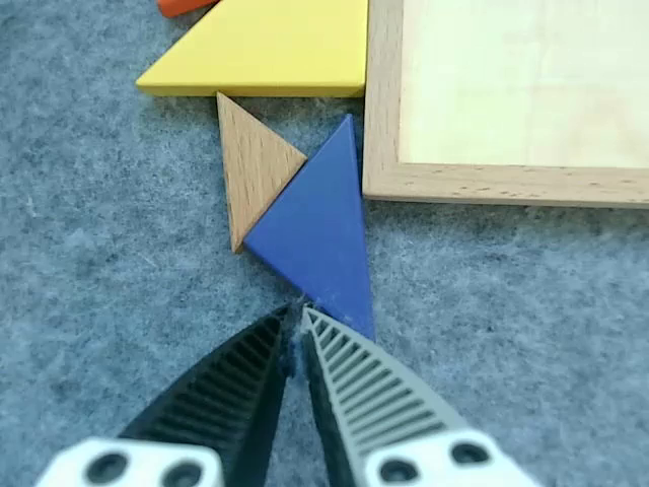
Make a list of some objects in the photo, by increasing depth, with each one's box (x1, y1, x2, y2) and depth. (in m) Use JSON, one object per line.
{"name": "blue triangle block", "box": [244, 115, 374, 339], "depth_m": 0.127}
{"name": "brown wooden triangle block", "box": [217, 93, 306, 252], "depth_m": 0.130}
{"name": "wooden tray", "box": [363, 0, 649, 207], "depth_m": 0.131}
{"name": "yellow block", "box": [137, 0, 368, 97], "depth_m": 0.134}

